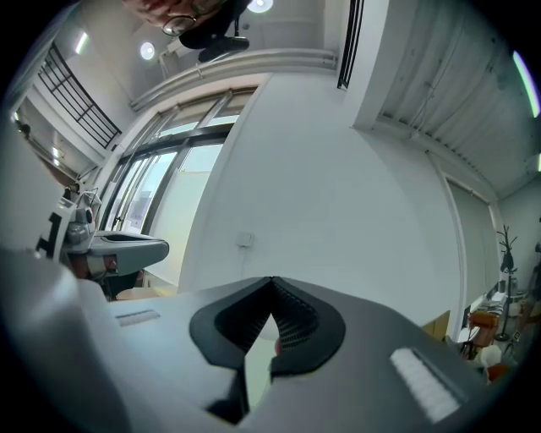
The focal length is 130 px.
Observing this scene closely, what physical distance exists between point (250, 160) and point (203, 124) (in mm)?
1650

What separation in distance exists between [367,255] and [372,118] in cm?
118.6

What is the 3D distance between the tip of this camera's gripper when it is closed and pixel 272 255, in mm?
566

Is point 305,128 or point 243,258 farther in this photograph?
point 305,128

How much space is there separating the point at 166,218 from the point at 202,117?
5.875 ft

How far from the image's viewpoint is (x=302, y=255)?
0.633 metres

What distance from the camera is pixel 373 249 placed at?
599 mm

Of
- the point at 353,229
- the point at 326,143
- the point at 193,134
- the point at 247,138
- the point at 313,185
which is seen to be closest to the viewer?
the point at 353,229

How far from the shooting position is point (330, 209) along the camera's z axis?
0.707 metres

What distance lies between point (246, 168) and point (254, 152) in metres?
0.164

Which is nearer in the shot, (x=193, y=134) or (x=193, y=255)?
(x=193, y=255)

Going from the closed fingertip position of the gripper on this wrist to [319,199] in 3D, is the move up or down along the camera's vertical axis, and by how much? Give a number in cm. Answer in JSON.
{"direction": "up", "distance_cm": 14.1}

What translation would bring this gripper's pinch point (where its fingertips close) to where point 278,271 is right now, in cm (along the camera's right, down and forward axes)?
(3.5, 24.3, 50.7)

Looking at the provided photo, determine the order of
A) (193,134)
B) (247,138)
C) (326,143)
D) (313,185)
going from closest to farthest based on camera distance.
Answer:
(313,185) < (326,143) < (247,138) < (193,134)

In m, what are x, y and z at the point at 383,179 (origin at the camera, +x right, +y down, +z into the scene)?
(0.813, -0.252, 0.748)

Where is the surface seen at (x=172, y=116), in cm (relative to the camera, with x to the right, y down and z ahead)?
(-256.5, -250.1, 226.0)

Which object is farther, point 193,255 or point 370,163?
point 370,163

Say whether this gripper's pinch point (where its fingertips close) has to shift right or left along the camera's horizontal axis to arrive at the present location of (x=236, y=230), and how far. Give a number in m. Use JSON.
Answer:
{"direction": "left", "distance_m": 0.205}

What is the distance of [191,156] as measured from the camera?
1488 mm

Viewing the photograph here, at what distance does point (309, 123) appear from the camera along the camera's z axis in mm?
1006

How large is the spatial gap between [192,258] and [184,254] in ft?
0.204

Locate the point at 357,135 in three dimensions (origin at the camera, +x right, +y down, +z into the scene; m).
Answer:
(0.761, -0.708, 0.921)

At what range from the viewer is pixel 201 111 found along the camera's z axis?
6.793ft

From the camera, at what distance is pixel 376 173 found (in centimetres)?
76.9

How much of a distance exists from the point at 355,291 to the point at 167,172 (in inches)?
84.84

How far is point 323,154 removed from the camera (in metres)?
0.858

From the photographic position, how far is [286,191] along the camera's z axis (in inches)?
30.41
